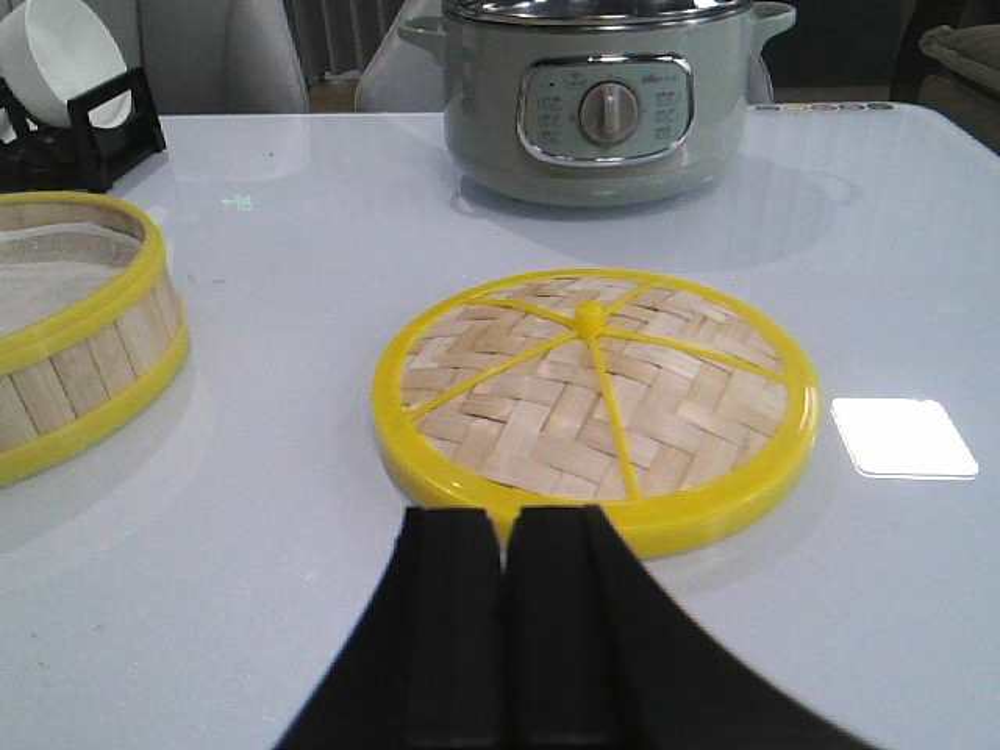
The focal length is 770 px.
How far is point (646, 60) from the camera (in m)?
0.518
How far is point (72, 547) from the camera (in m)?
0.329
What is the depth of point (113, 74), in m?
0.729
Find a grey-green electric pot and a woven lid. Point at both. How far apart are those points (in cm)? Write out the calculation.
Grey-green electric pot: at (585, 102), depth ≈ 52.6 cm
Woven lid: at (641, 394), depth ≈ 34.8 cm
Difference in the image plane ≈ 19.0 cm
Depth difference = 52.6 − 34.8 = 17.8 cm
Distance = √(difference in the image plane² + depth difference²) = √(19.0² + 17.8²) = 26.0 cm
